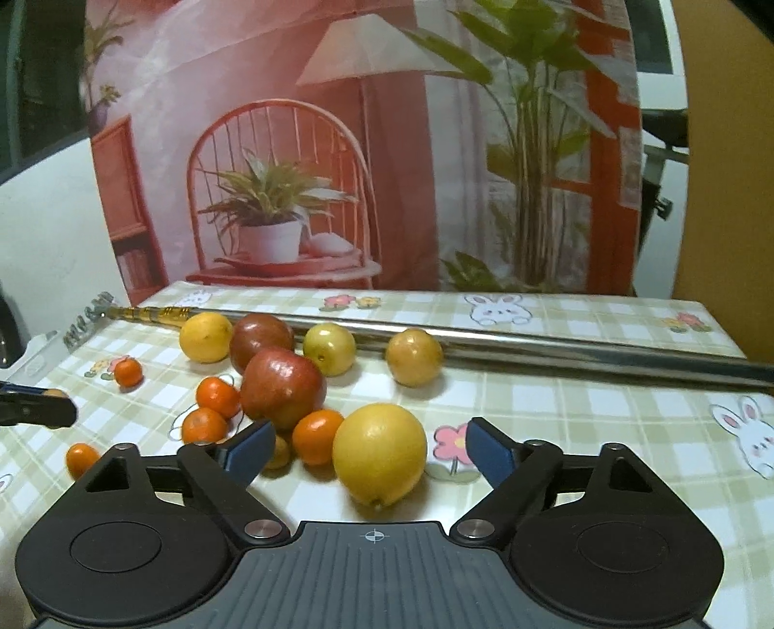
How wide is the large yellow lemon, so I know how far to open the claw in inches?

2.2

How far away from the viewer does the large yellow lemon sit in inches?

7.2

